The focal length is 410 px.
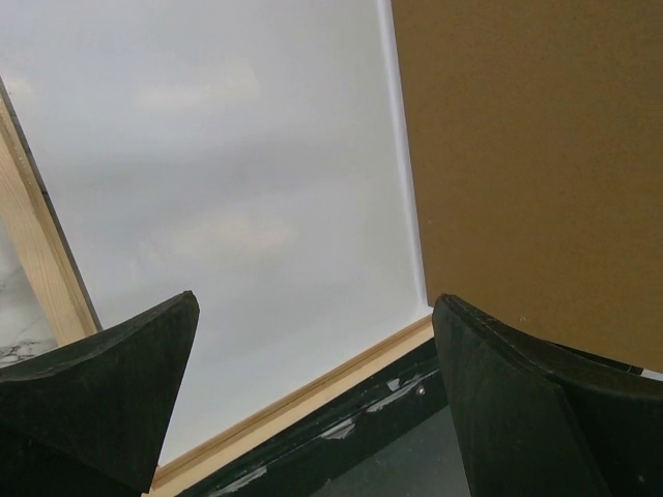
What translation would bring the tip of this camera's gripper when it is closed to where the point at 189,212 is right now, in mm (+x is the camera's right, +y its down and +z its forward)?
(-91, -46, 123)

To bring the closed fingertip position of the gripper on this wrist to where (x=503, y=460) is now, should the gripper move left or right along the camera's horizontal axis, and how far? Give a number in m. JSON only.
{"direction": "right", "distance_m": 0.045}

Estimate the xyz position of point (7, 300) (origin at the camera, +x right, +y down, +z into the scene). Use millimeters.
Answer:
(-183, 27, 225)

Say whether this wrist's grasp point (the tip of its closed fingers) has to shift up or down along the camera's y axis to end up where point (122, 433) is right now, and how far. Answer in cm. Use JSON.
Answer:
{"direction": "down", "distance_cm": 2.3}

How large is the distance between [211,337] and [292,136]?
0.530 ft

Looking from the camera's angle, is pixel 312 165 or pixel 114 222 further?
pixel 312 165

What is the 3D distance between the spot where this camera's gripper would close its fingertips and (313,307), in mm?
202

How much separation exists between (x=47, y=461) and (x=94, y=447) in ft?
0.05

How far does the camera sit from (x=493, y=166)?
29.5cm

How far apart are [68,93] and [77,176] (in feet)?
0.15

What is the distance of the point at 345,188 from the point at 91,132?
187 mm

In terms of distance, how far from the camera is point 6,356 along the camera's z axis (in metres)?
0.23

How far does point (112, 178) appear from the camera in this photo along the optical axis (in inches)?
9.51

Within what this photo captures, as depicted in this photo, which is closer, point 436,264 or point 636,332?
point 636,332

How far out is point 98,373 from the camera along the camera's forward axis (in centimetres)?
8.3

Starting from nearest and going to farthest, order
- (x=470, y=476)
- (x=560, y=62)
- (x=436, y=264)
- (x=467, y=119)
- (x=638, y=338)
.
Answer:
(x=470, y=476)
(x=560, y=62)
(x=638, y=338)
(x=467, y=119)
(x=436, y=264)

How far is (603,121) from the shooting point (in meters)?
0.23

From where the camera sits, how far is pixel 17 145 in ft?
0.70

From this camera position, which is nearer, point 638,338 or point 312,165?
point 638,338

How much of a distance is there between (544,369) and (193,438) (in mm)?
295

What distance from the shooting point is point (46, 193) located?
0.736 ft

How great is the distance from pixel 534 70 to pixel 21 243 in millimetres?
309

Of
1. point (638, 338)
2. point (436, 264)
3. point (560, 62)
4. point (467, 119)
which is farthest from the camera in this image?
point (436, 264)

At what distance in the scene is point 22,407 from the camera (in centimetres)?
6.3

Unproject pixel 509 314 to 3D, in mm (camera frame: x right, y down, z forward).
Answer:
(145, 50, 335)

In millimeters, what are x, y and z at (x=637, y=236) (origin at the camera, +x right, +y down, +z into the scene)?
(178, -10, 236)

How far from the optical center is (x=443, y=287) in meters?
0.39
